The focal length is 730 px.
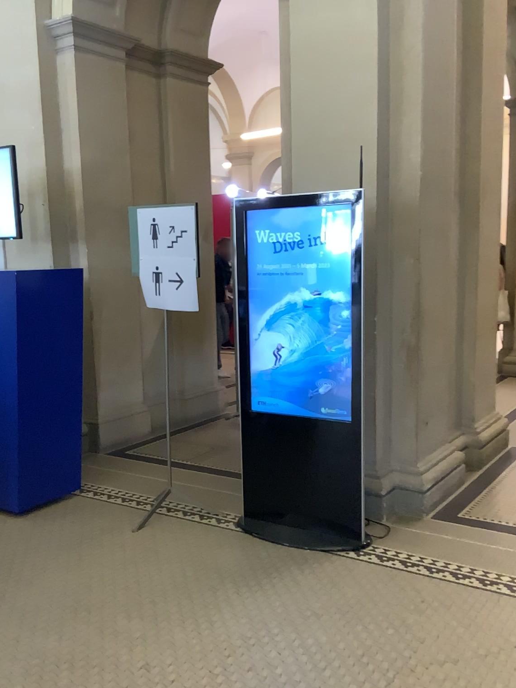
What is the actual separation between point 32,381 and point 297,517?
1758 millimetres

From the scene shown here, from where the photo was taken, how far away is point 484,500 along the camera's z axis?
4.36m

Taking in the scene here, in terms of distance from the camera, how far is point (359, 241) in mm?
3623

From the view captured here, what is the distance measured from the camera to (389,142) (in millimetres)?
3995

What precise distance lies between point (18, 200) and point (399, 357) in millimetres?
2509

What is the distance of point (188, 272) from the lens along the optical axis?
414cm

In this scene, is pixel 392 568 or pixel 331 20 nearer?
pixel 392 568

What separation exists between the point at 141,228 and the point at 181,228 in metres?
0.23

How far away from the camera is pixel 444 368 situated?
4706mm

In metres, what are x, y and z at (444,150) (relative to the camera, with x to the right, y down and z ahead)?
(1.09, -1.14, 4.34)

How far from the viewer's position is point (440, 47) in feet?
13.6

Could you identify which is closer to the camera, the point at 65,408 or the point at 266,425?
the point at 266,425

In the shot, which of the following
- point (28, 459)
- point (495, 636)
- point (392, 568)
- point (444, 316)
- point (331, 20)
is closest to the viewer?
point (495, 636)

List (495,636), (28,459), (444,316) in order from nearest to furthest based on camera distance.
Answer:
(495,636) < (28,459) < (444,316)

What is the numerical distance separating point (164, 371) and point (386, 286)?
1352 mm

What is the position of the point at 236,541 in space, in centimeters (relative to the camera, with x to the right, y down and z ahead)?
(-12, 106, 387)

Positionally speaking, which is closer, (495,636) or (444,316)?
(495,636)

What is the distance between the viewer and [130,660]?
2714 millimetres

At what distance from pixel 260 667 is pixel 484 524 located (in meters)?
1.85

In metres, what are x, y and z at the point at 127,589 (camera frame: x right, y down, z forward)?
(-0.61, 1.14, 3.31)

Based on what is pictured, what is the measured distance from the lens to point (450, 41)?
4.20 meters

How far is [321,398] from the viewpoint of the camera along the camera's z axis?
3.84 metres

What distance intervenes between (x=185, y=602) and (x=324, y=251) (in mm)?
1828
